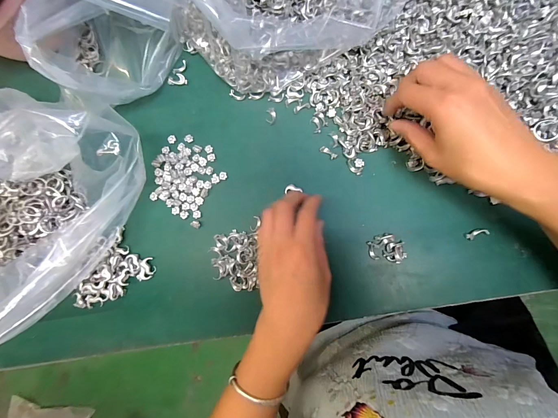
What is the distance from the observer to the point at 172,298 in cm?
32.5

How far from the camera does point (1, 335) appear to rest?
21.9cm

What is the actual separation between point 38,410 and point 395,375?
4.855ft

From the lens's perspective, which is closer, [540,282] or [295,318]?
[295,318]

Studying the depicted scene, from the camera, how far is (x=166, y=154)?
0.331m

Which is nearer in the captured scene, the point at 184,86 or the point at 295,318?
the point at 295,318

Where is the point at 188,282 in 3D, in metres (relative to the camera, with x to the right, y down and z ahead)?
(-0.106, 0.085, 0.322)

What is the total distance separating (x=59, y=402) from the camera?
112.0cm

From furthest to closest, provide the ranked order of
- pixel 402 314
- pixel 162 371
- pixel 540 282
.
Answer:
pixel 162 371, pixel 402 314, pixel 540 282

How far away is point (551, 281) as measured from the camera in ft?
0.879

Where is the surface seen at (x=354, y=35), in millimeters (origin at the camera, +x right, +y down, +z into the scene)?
(83, -191, 306)

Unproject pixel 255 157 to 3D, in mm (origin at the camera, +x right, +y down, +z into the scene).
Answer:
(-27, -60, 321)

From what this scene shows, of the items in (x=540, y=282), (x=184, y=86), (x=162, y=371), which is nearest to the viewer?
(x=540, y=282)

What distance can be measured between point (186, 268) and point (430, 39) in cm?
36.0

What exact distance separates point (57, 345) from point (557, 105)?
60.4 centimetres

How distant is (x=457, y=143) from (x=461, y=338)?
0.748 ft

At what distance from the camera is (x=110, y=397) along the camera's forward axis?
3.588 ft

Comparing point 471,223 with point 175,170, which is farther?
point 175,170

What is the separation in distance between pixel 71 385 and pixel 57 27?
136.9cm

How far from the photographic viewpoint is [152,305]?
32.8cm

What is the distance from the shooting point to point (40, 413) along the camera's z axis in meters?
1.075

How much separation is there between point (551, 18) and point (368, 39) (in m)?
0.175

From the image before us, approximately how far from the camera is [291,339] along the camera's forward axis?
0.230 meters
